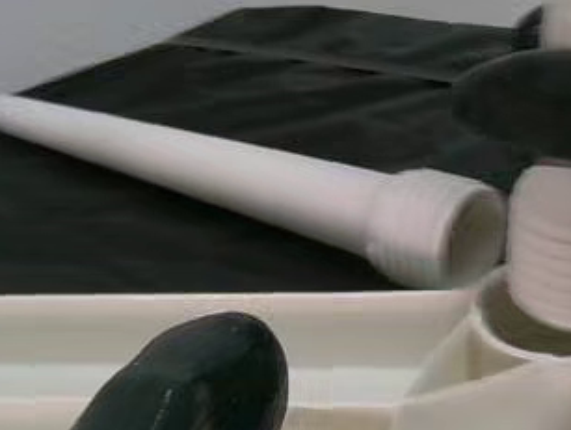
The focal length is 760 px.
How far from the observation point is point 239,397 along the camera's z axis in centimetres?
8.3

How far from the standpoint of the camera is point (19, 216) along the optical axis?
1.257ft

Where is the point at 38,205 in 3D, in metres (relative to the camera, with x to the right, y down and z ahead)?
(-0.121, -0.003, 0.390)

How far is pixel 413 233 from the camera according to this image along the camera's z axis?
0.245 meters

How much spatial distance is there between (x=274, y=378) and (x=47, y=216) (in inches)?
12.13

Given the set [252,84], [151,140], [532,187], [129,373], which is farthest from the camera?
[252,84]

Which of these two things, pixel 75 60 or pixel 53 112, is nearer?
pixel 53 112

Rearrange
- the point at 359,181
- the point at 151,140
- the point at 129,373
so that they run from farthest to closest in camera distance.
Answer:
the point at 151,140
the point at 359,181
the point at 129,373

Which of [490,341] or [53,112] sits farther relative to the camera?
[53,112]

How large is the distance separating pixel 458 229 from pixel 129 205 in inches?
7.28

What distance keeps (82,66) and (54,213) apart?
0.223 meters

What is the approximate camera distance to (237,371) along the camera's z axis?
0.084m

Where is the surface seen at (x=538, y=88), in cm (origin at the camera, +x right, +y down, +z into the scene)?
(5.3, -2.7, 15.6)

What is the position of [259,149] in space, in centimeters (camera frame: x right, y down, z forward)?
(-1.1, -2.6, 32.5)

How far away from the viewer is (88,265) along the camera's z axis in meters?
0.331

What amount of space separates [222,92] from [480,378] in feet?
1.120

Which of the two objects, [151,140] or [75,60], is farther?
[75,60]

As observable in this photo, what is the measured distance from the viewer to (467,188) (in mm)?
245

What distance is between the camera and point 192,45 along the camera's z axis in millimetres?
608

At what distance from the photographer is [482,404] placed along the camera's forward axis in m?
0.189

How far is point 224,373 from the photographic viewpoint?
0.082 m

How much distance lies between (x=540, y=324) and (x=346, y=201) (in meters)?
0.094

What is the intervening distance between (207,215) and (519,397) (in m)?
0.198
